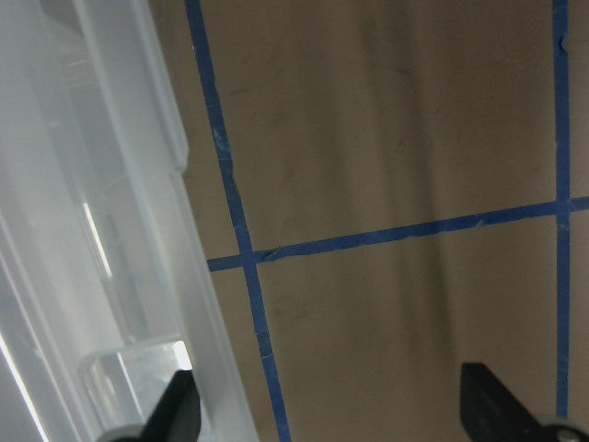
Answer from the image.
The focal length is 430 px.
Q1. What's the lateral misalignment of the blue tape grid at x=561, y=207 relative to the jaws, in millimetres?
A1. 184 mm to the right

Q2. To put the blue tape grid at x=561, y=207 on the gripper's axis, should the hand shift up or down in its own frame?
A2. up

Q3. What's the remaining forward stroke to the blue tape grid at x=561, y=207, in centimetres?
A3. approx. 15.8 cm

